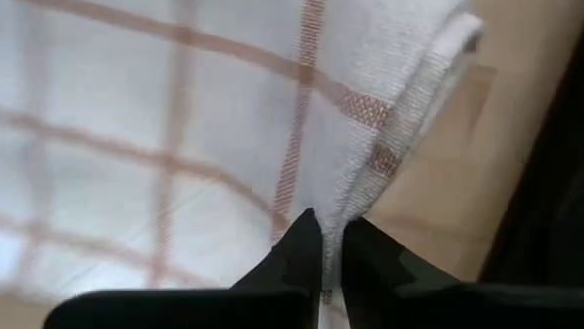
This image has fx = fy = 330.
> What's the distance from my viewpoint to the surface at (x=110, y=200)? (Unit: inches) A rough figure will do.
It's roughly 7 inches from the lens.
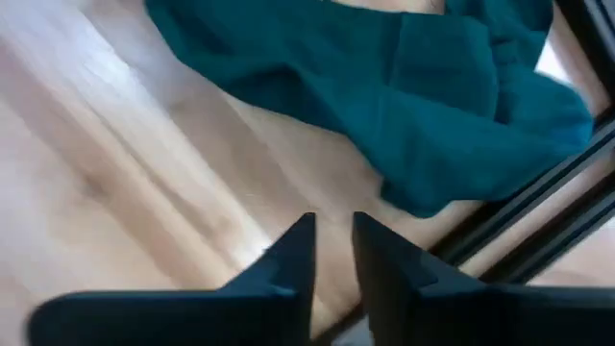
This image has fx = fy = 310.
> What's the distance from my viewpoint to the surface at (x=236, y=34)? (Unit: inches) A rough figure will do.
It's roughly 9 inches from the lens.
